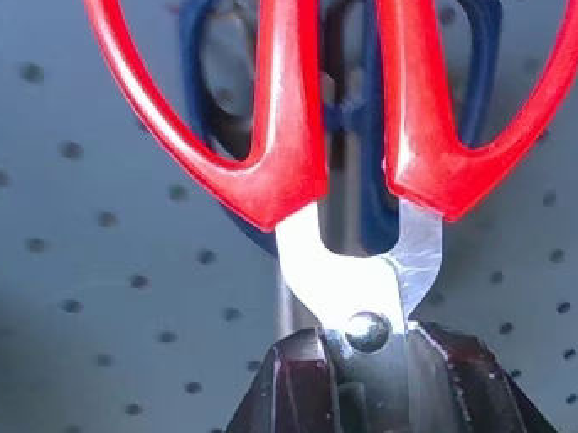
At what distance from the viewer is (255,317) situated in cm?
23.3

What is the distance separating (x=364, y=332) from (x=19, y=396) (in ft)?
0.60

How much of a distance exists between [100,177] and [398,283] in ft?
0.44

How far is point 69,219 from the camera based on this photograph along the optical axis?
213mm

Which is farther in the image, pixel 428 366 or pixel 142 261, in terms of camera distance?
pixel 142 261

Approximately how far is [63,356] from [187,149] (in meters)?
0.16

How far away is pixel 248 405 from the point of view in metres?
0.08

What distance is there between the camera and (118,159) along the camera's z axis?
207 mm

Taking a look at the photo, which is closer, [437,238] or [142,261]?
[437,238]

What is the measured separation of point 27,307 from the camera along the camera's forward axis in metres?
0.22

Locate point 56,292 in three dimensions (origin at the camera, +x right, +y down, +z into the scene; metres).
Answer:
(-0.077, 0.026, 0.222)

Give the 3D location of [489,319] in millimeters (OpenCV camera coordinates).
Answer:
(77, 40, 250)

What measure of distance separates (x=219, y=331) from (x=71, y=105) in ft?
0.29

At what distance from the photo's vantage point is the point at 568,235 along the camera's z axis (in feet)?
0.78

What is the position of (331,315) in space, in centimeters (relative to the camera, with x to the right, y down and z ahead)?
(0.6, 1.5, 9.8)

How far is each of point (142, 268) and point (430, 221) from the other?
14.2 centimetres

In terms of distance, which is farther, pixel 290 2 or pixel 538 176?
pixel 538 176

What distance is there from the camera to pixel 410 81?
9.8 cm

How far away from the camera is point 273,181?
9.8 centimetres

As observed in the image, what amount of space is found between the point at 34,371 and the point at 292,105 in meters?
0.18

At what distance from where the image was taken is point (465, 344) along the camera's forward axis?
87mm
